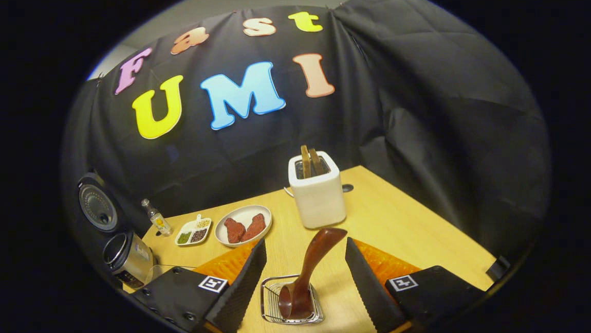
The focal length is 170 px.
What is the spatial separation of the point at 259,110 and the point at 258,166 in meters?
0.309

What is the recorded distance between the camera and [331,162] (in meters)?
0.415

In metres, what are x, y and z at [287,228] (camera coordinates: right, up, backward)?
(-0.027, -0.204, -0.448)

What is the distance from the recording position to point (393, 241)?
29.0cm

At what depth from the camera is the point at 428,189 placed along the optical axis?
607mm

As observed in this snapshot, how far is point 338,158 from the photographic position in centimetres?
89.4

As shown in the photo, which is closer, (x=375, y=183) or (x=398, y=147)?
(x=375, y=183)

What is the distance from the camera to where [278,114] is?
0.756 m

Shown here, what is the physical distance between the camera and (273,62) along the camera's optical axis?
26.61 inches

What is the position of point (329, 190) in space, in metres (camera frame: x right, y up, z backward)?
(0.077, -0.061, -0.366)

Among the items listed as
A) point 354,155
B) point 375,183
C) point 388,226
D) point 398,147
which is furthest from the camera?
point 354,155

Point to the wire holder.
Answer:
[272, 309]

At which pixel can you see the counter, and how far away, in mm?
(386, 226), 340 mm

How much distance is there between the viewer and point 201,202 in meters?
0.753

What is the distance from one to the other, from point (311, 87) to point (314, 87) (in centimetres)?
1.7

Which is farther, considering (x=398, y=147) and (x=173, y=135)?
(x=398, y=147)

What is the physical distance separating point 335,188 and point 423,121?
62.2cm

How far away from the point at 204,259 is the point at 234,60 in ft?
3.166

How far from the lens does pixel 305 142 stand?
823mm
